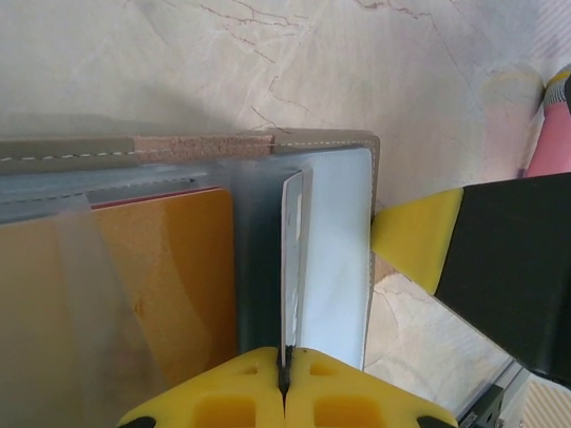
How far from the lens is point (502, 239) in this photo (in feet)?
0.398

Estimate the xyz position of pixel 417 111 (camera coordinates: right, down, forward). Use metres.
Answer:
(0.058, -0.045, 0.182)

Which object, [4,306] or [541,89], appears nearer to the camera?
[4,306]

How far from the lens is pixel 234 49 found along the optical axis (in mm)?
102

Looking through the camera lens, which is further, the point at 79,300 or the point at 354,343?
the point at 354,343

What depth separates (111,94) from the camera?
0.082 metres

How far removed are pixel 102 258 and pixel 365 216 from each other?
10.3 centimetres

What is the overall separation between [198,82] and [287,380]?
68mm

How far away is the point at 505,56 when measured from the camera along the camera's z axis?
0.850ft

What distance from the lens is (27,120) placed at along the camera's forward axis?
0.235 ft

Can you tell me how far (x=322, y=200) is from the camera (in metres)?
0.131

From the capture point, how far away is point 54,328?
0.068 m

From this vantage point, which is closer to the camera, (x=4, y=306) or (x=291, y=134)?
(x=4, y=306)

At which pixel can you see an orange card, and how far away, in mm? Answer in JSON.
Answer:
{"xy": [167, 278], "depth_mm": 84}

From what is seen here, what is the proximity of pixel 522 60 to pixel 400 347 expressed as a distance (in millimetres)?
221

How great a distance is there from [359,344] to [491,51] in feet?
0.610

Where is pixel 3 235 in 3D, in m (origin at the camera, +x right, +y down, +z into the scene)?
(-0.042, 0.003, 0.061)

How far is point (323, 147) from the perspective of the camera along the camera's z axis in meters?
0.136
